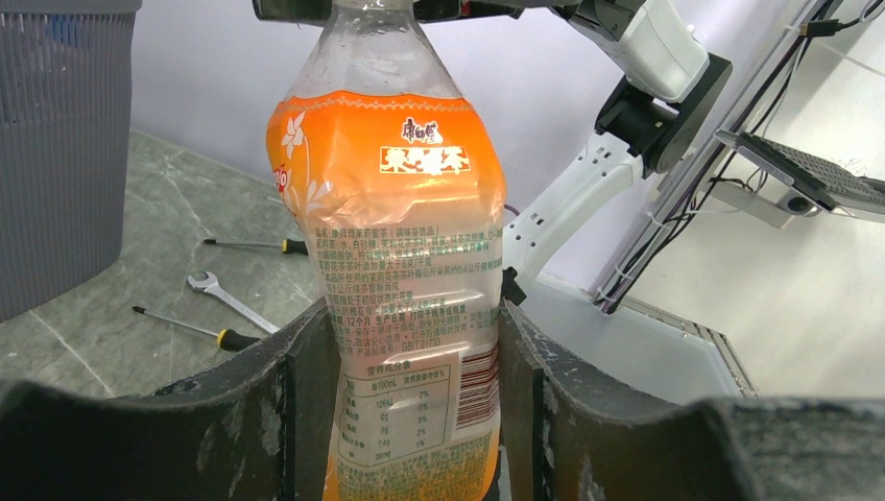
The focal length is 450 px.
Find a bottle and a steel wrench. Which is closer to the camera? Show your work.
Bottle: pixel (388, 174), depth ≈ 11.2 cm
Steel wrench: pixel (207, 286), depth ≈ 53.2 cm
Depths: 11.2 < 53.2
Closer to the camera: bottle
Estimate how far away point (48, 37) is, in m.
0.322
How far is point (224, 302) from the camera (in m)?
0.524
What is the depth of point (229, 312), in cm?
51.6
